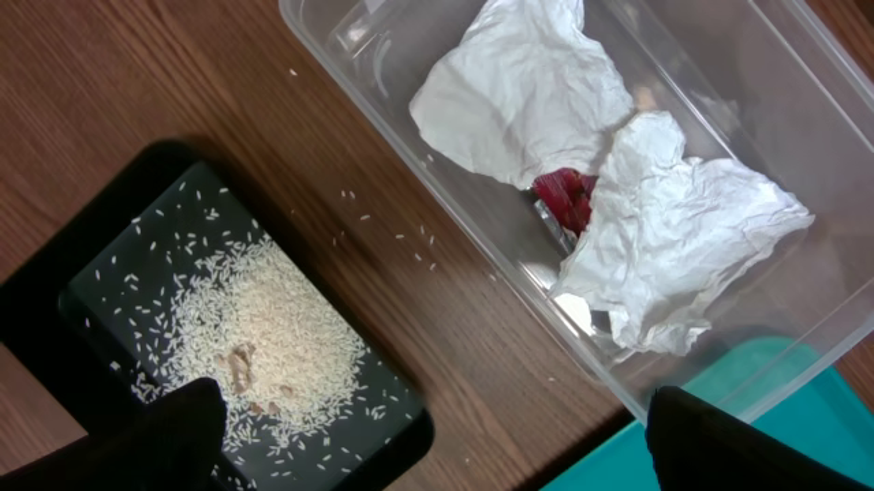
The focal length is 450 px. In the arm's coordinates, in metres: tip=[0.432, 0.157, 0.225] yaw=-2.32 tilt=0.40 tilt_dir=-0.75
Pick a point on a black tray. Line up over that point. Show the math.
Black tray: pixel (64, 333)
Where the gripper would land: (436, 274)
Error right in the picture ≈ -0.278 m
Error up in the picture ≈ -0.047 m
Picture right, in the arm's axes = (cos(yaw), sin(yaw)) = (cos(-2.32), sin(-2.32)) = (-0.681, -0.732)
Picture up, in the arm's axes = (-sin(yaw), cos(yaw)) = (0.732, -0.681)
Move = error right × picture right + error up × picture up = -0.278 × (-0.681, -0.732) + (-0.047) × (0.732, -0.681) = (0.155, 0.236) m
Target = tip + move = (0.432, 0.157) + (0.155, 0.236) = (0.587, 0.393) m
Length of the move = √(0.155² + 0.236²) = 0.282 m
Lined up before moving (within 0.02 m)? 0.282 ≥ 0.02, so no
